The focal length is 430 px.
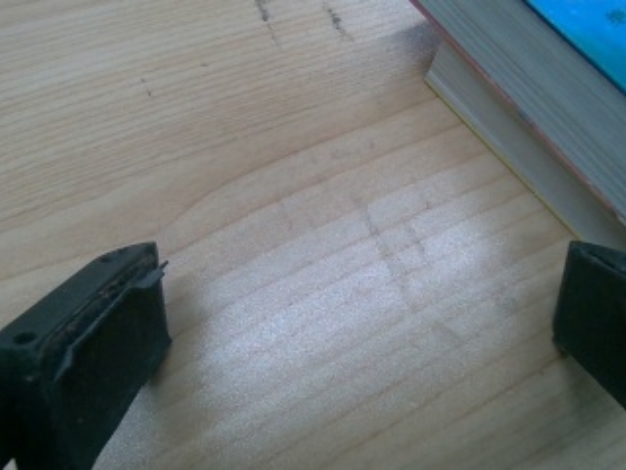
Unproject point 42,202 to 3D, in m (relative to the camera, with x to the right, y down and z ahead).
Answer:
(-0.072, -0.009, 0.113)

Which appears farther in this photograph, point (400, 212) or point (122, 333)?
point (400, 212)

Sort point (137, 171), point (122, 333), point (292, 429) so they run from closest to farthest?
point (122, 333) → point (292, 429) → point (137, 171)

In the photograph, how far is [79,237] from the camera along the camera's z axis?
109 millimetres

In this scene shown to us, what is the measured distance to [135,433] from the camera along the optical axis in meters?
0.09

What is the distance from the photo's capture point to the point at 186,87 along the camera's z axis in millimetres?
128

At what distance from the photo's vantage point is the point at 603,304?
74mm

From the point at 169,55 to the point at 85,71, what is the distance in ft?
0.09

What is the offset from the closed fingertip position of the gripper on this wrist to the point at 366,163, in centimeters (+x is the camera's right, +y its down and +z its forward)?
(0.5, -2.7, 0.3)

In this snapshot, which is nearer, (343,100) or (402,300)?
(402,300)

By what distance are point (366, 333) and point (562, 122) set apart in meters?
0.06

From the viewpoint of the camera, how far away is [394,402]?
9.3 cm

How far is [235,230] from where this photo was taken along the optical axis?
0.11m

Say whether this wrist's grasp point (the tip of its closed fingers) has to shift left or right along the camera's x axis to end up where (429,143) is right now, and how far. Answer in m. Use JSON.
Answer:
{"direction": "right", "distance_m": 0.022}

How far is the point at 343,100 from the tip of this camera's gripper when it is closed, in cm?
4.9

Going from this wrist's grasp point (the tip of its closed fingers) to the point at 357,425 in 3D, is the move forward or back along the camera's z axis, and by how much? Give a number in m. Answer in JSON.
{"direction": "back", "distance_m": 0.022}

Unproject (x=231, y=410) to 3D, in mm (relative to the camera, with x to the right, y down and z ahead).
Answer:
(-18, 38, 93)

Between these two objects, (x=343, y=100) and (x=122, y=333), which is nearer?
(x=122, y=333)

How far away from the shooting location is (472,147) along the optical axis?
0.12 m

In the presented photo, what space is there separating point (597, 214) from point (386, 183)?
5.0cm

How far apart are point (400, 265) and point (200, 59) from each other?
89 mm

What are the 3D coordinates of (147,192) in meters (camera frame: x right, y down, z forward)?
(-0.044, -0.011, 0.114)

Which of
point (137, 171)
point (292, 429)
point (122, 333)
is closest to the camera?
point (122, 333)

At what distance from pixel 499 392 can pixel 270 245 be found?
63 millimetres

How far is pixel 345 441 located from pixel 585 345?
5.1 cm

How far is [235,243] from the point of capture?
0.11 metres

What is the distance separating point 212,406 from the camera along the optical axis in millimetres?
93
